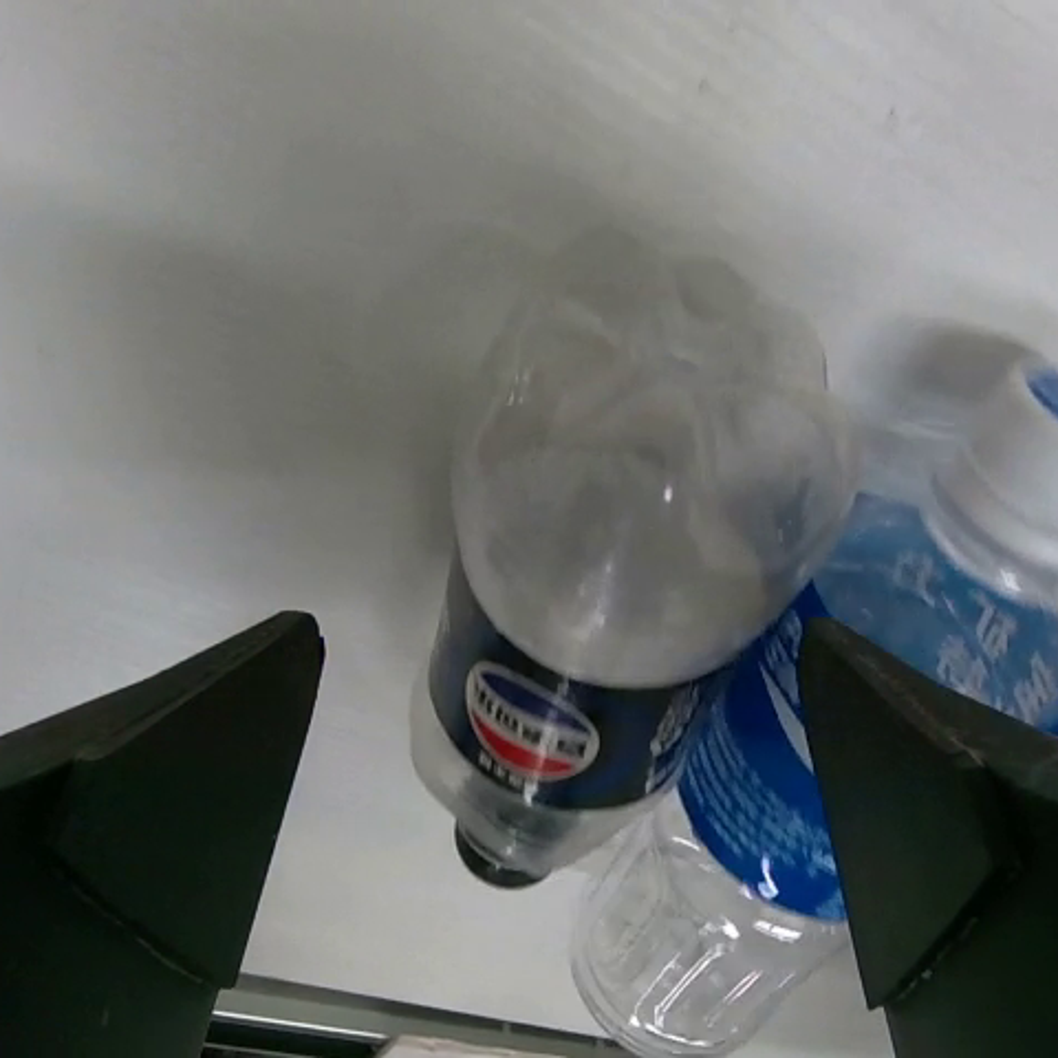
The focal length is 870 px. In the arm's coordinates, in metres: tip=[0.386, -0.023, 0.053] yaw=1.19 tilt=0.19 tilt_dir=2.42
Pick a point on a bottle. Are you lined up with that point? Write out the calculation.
Bottle: at (653, 483)
Where the gripper would land: (554, 634)
Offset right in the picture ≈ 0.016 m
Offset up in the picture ≈ 0.031 m
Picture right, in the arm's axes = (cos(yaw), sin(yaw)) = (cos(1.19), sin(1.19)) = (0.372, 0.928)
Picture up, in the arm's axes = (-sin(yaw), cos(yaw)) = (-0.928, 0.372)
Move = offset right * picture right + offset up * picture up = 0.016 * (0.372, 0.928) + 0.031 * (-0.928, 0.372) = (-0.023, 0.026) m
Target = tip + move = (0.386, -0.023) + (-0.023, 0.026) = (0.363, 0.003) m
Length of the move = sqrt((-0.023)^2 + 0.026^2) = 0.035 m
Lined up (within 0.02 m)? 0.035 >= 0.02, so no
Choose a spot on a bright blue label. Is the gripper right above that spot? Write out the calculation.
Bright blue label: at (1010, 655)
Where the gripper would land: (554, 634)
Offset right in the picture ≈ 0.081 m
Offset up in the picture ≈ -0.006 m
Picture right, in the arm's axes = (cos(yaw), sin(yaw)) = (cos(1.19), sin(1.19)) = (0.372, 0.928)
Picture up, in the arm's axes = (-sin(yaw), cos(yaw)) = (-0.928, 0.372)
Move = offset right * picture right + offset up * picture up = 0.081 * (0.372, 0.928) + (-0.006) * (-0.928, 0.372) = (0.036, 0.073) m
Target = tip + move = (0.386, -0.023) + (0.036, 0.073) = (0.422, 0.050) m
Length of the move = sqrt(0.036^2 + 0.073^2) = 0.081 m
Lined up (within 0.02 m)? 0.081 >= 0.02, so no
